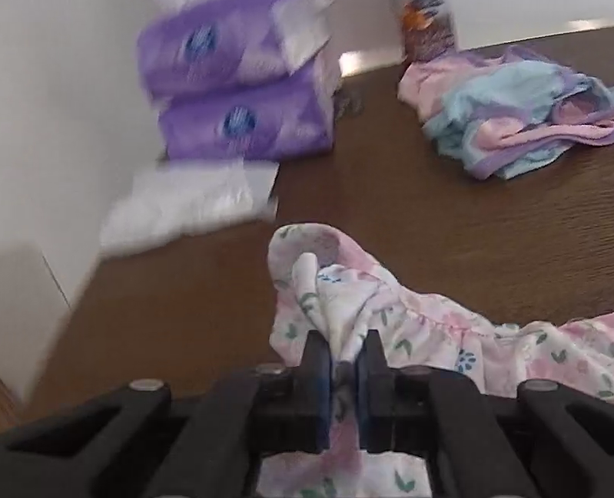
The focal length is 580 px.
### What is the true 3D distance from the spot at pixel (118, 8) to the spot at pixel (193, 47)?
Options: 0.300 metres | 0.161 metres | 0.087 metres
0.300 metres

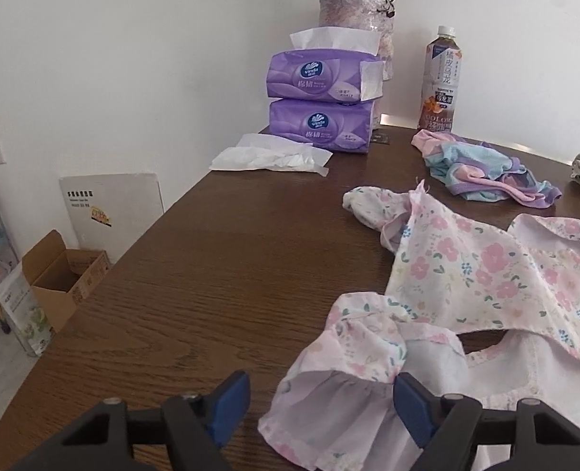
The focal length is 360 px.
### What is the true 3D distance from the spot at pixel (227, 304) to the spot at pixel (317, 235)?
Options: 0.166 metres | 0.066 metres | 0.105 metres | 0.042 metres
0.105 metres

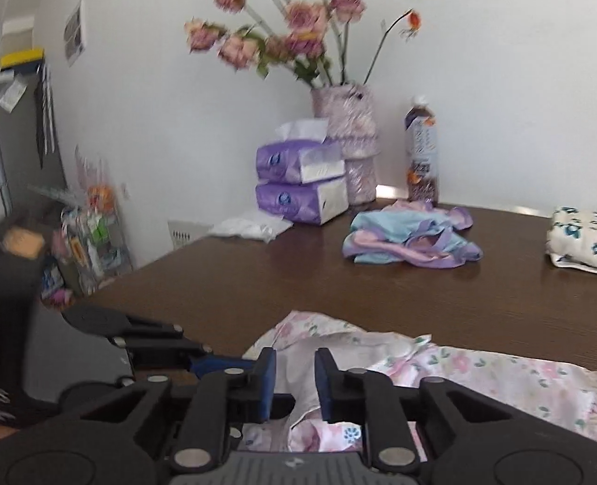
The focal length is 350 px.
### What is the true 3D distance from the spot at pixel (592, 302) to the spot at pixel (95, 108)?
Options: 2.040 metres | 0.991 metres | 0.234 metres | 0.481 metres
2.040 metres

